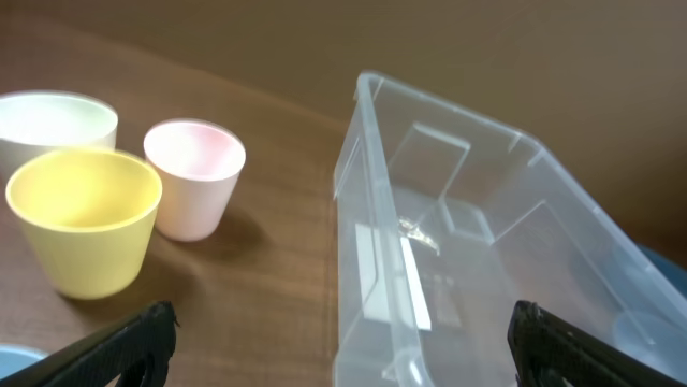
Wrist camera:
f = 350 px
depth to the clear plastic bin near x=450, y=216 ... 19.7 inches
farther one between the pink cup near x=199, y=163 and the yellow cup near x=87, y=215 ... the pink cup
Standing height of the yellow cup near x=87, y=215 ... 3.5 inches
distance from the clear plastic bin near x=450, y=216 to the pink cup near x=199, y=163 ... 13.5 inches
